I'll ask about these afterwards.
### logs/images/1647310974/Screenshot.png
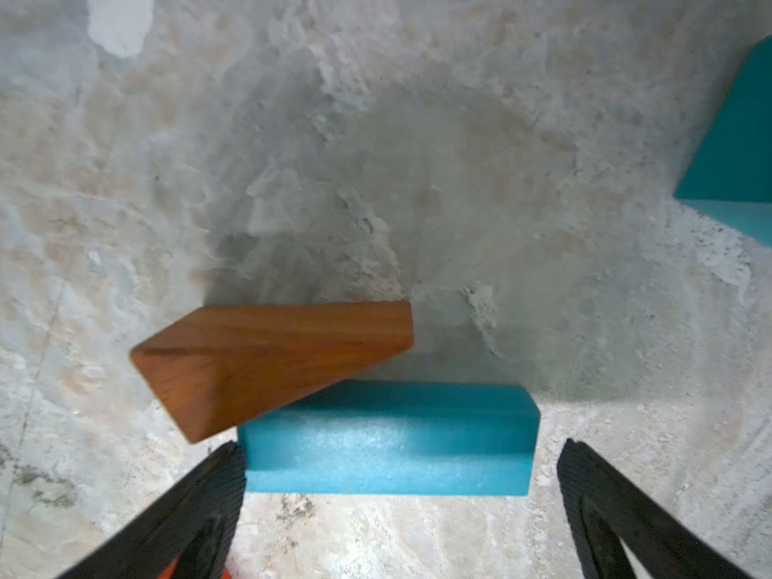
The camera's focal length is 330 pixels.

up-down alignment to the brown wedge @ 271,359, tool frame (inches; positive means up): 1.6
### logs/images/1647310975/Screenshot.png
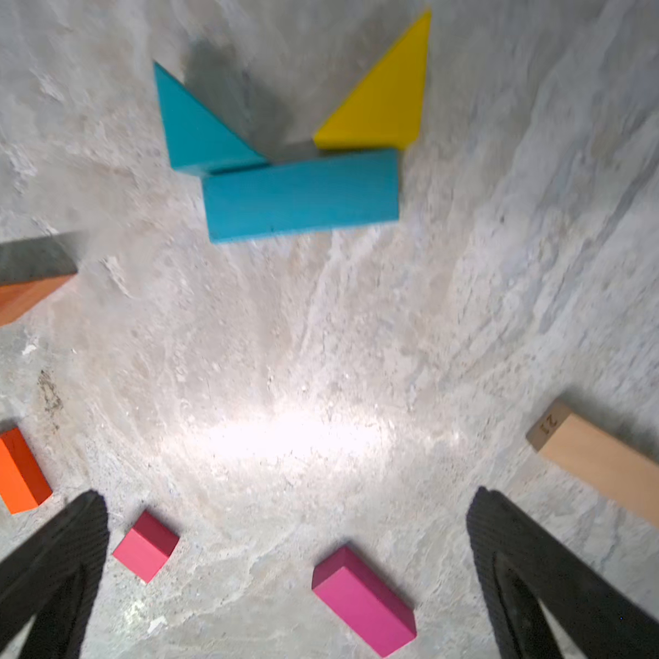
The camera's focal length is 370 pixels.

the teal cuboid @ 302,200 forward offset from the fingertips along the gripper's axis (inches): 4.5
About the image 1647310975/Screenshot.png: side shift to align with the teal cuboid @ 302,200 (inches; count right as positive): 0.3
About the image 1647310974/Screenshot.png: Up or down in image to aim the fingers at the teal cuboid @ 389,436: up
